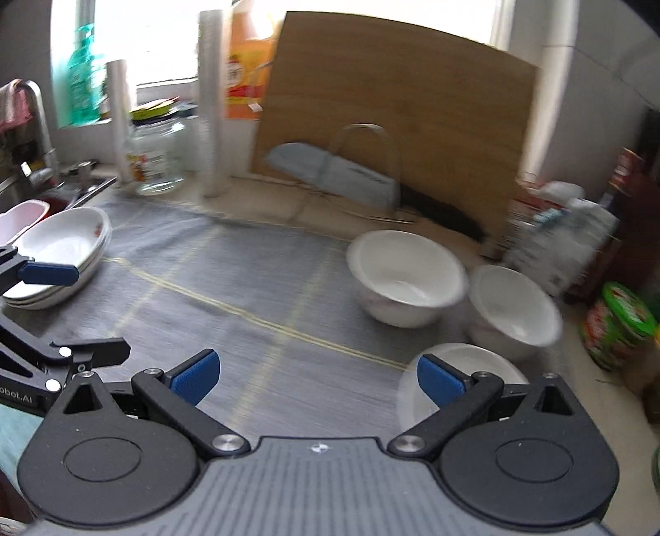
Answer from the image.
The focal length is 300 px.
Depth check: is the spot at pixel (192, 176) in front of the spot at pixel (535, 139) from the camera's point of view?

No

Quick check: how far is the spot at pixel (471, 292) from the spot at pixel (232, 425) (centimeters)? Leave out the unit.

24.3

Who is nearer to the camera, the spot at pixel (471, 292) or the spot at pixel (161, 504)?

spot at pixel (161, 504)

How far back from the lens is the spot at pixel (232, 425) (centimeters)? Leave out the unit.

20.9

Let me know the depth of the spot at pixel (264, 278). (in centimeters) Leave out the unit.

32.9

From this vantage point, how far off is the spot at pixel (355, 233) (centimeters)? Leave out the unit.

40.3

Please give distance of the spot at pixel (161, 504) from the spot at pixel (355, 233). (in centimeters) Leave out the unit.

38.8

